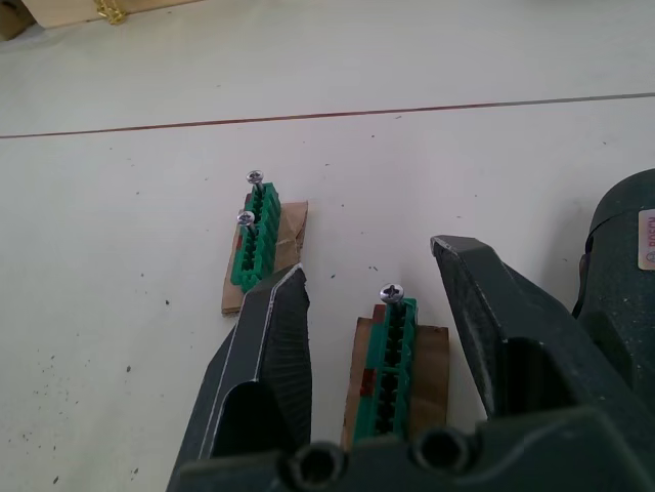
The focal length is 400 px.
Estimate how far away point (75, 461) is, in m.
0.13
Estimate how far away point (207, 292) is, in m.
0.15
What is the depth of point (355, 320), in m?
0.13
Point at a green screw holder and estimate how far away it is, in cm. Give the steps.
Location: (256, 248)
Endpoints: (241, 234), (276, 241)
Span in the image = sqrt((276 - 241)**2 + (241 - 234)**2) = 36 px
Real span ~ 1.3 cm
Distance from the camera = focal length * real span / span in the image = 400 * 1.3 / 36 = 14.4 cm
